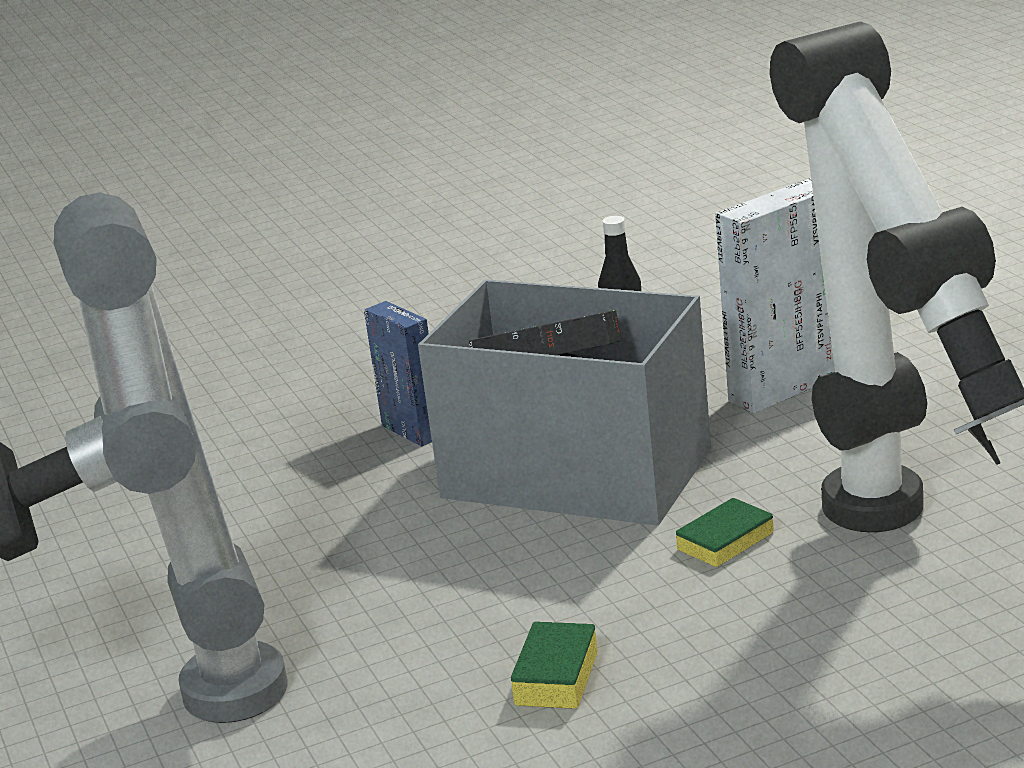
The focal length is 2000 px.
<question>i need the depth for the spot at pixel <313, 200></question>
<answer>~3.61 metres</answer>
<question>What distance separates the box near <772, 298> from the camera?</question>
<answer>~2.64 metres</answer>
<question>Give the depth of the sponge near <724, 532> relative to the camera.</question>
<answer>~2.37 metres</answer>
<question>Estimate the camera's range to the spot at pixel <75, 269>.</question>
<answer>~1.93 metres</answer>
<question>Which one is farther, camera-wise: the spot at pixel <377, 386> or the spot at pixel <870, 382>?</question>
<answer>the spot at pixel <377, 386></answer>
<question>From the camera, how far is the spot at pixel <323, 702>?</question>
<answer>~2.20 metres</answer>
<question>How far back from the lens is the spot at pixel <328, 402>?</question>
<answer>~2.86 metres</answer>
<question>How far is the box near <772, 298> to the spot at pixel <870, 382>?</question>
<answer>~0.34 metres</answer>
